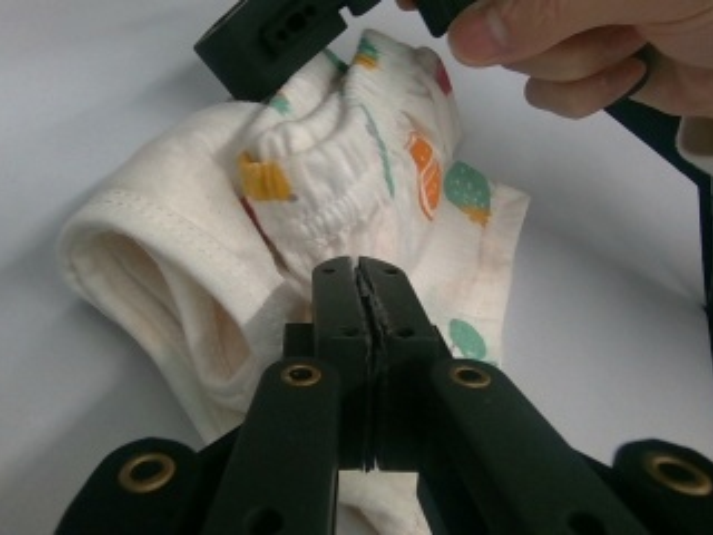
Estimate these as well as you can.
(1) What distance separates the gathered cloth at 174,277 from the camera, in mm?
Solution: It's 99 mm away.
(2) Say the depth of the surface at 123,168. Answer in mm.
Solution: It's about 103 mm away.
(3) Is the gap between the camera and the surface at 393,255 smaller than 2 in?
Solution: No
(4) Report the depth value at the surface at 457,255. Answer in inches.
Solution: Estimated at 7.6 in.
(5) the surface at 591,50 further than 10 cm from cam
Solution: Yes
